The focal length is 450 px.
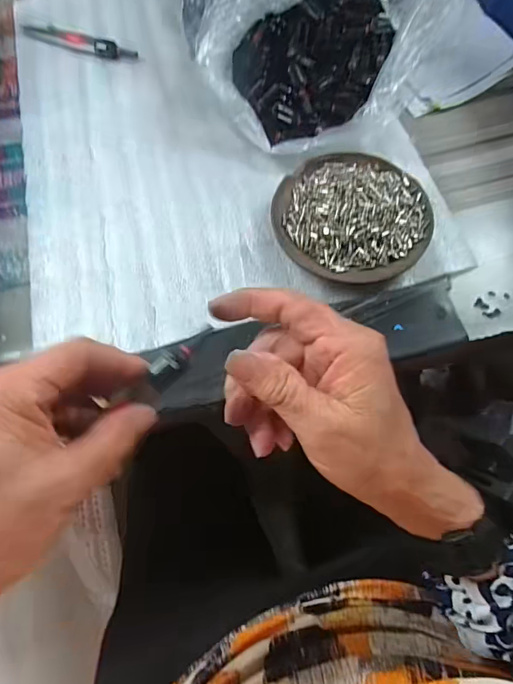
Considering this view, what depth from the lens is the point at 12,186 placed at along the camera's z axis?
37.1cm

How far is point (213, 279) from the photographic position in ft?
1.08

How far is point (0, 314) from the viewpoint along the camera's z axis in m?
0.32

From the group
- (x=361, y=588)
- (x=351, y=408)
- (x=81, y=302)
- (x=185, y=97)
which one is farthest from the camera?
(x=185, y=97)

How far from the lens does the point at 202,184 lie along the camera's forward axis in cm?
35.8

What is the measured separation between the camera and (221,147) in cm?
37.0

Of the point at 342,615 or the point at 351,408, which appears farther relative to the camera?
the point at 342,615

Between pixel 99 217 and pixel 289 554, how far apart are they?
0.34 m

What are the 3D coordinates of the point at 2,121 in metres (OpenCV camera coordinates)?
(-0.229, -0.198, 0.403)

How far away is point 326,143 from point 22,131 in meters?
0.27

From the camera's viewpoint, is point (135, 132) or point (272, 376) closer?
point (272, 376)

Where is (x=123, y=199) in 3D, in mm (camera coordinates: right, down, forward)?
(-107, -114, 359)

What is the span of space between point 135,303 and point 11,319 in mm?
90

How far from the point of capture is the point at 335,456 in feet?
0.66

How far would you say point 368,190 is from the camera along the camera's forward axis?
32.5 centimetres

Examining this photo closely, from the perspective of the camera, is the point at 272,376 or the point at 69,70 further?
the point at 69,70

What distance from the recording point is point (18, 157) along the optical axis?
1.257ft

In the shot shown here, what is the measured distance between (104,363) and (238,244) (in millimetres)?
162

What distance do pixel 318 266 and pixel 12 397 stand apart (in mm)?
216

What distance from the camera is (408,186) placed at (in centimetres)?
34.0

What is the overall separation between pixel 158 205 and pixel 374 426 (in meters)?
0.25

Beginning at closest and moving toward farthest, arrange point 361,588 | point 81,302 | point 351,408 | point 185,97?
point 351,408, point 81,302, point 361,588, point 185,97

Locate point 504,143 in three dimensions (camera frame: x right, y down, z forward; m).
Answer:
(0.213, -0.170, 0.384)
